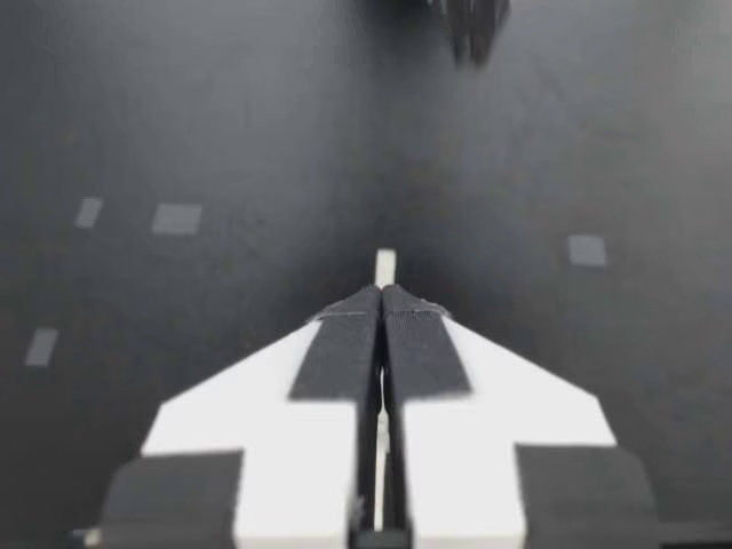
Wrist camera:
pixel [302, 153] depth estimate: 412 millimeters
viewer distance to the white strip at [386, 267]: 371 millimeters
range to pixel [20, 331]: 342 millimeters
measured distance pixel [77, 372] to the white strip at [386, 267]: 154 millimeters
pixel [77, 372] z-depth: 331 millimeters
